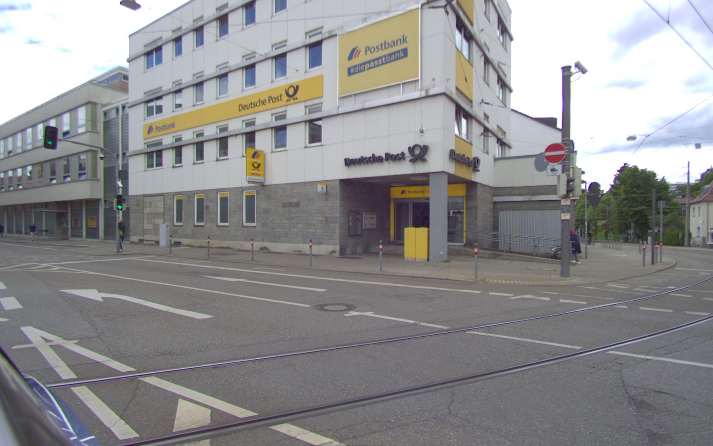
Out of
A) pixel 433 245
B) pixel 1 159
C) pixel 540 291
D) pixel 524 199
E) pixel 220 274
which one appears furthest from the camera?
pixel 1 159

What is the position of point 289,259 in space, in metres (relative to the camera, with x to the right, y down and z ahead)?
(-2.62, 1.56, 15.81)

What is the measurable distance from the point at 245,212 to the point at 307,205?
15.2ft

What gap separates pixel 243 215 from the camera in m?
20.5

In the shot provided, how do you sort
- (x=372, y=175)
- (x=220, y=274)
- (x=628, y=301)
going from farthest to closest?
(x=372, y=175) > (x=220, y=274) > (x=628, y=301)

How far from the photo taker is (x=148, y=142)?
26.1 meters

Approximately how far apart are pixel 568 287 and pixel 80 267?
52.8 ft

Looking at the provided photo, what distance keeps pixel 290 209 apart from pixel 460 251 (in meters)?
8.35

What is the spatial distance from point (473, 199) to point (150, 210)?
21.4 metres

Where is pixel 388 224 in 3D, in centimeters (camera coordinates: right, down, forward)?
(207, 15, 2051)

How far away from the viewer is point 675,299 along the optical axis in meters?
7.60

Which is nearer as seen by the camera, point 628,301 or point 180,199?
point 628,301

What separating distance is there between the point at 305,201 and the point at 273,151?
3440 mm

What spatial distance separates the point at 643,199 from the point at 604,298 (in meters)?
84.5

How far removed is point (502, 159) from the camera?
67.1 feet

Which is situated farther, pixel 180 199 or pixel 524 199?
pixel 180 199

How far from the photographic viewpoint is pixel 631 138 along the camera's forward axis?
26861mm

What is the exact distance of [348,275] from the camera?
11443 mm

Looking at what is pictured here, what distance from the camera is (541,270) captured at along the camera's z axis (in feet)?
39.6

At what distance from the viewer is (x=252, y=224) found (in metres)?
20.1

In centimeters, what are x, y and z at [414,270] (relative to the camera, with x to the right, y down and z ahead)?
(199, 151, 1169)

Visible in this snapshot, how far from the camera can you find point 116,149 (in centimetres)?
3074

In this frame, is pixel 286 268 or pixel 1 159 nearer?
pixel 286 268
